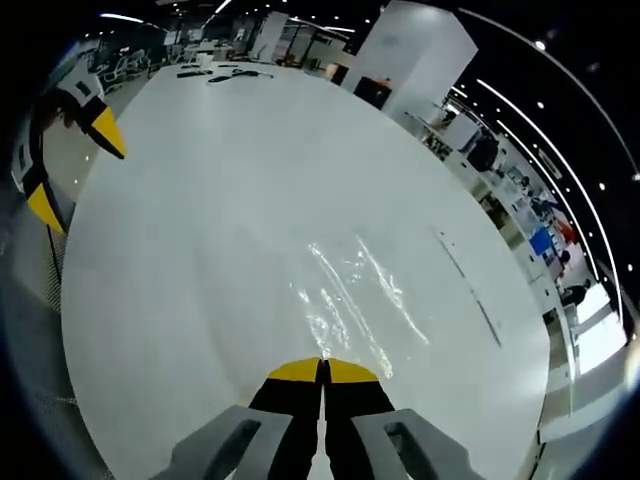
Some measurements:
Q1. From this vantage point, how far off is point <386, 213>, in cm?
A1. I'd estimate 33.9 cm.

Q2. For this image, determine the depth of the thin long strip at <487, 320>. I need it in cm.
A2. Roughly 30.8 cm.

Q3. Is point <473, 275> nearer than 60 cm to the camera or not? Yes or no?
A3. yes

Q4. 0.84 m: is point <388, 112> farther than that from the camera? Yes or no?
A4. yes

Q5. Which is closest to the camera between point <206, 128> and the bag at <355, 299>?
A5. I'd say the bag at <355, 299>.

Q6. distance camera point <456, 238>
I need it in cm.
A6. Somewhere near 41.3 cm.

